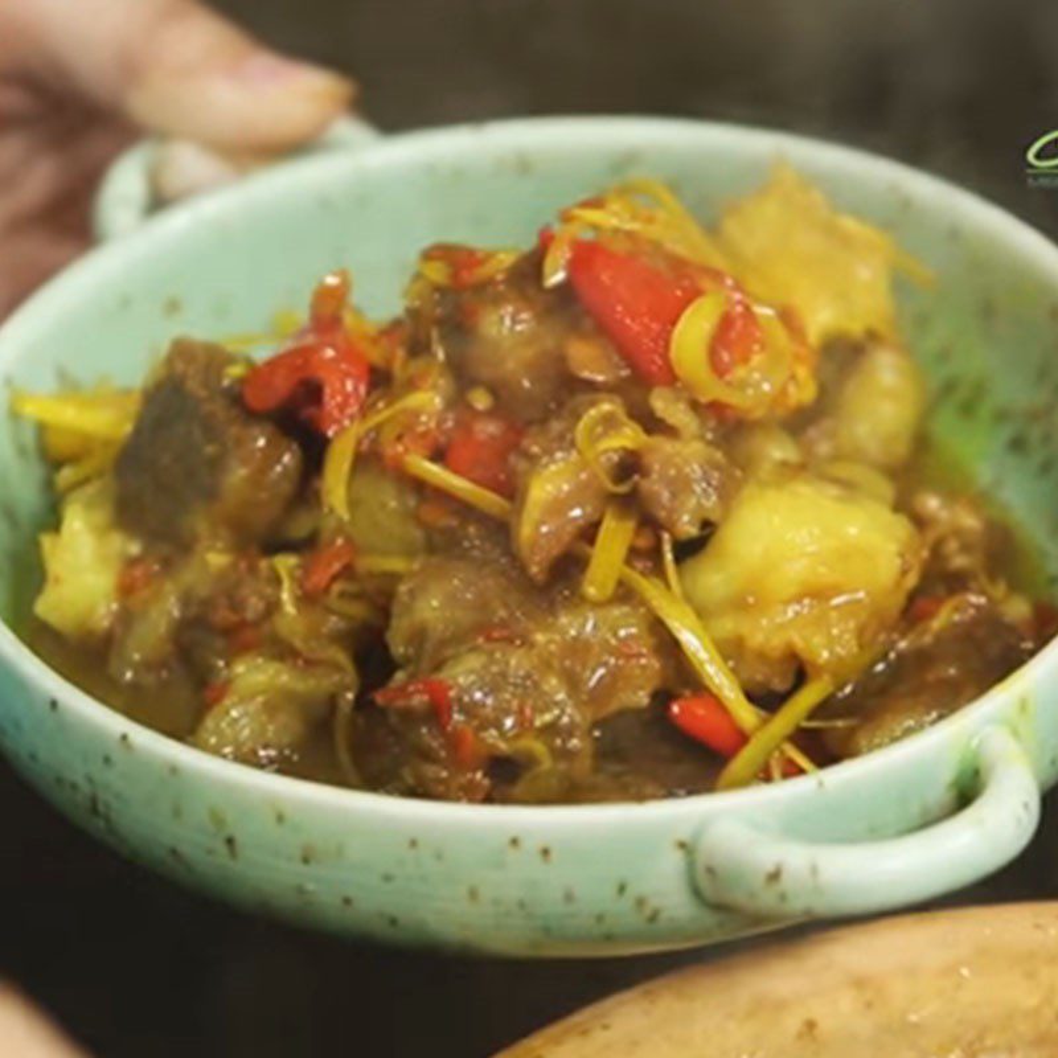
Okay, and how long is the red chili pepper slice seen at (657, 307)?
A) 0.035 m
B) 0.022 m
A) 0.035 m
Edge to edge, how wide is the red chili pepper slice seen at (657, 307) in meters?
0.016 m
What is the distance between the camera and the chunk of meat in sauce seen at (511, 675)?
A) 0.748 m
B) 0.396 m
B) 0.396 m
